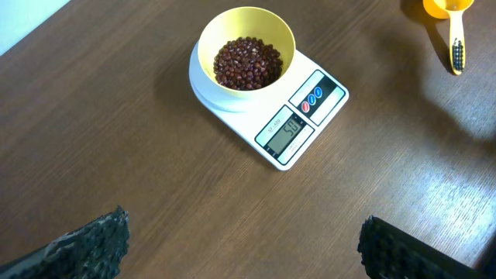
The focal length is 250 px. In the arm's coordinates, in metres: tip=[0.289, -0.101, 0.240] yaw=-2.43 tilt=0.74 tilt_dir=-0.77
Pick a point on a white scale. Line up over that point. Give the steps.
White scale: at (280, 122)
Spot straight below the gripper: (261, 217)
Gap right in the image ≈ 0.026 m
Gap up in the image ≈ 0.125 m
Image right, in the arm's axes = (cos(yaw), sin(yaw)) = (cos(-2.43), sin(-2.43)) = (-0.757, -0.653)
Image up, in the arm's axes = (-sin(yaw), cos(yaw)) = (0.653, -0.757)
Move = gap right × image right + gap up × image up = 0.026 × (-0.757, -0.653) + 0.125 × (0.653, -0.757) = (0.062, -0.112) m
Target = tip + move = (0.289, -0.101) + (0.062, -0.112) = (0.351, -0.213) m
Length of the move = √(0.062² + (-0.112)²) = 0.128 m
Lined up to begin with (within 0.02 m)? 0.128 ≥ 0.02, so no
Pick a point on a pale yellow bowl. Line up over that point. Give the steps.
Pale yellow bowl: at (245, 22)
Spot straight below the gripper: (261, 217)
Gap right in the image ≈ -0.020 m
Gap up in the image ≈ 0.252 m
Image right, in the arm's axes = (cos(yaw), sin(yaw)) = (cos(-2.43), sin(-2.43)) = (-0.757, -0.653)
Image up, in the arm's axes = (-sin(yaw), cos(yaw)) = (0.653, -0.757)
Move = gap right × image right + gap up × image up = -0.020 × (-0.757, -0.653) + 0.252 × (0.653, -0.757) = (0.180, -0.178) m
Target = tip + move = (0.289, -0.101) + (0.180, -0.178) = (0.469, -0.279) m
Length of the move = √(0.180² + (-0.178)²) = 0.253 m
Lined up to begin with (within 0.02 m)? 0.253 ≥ 0.02, so no
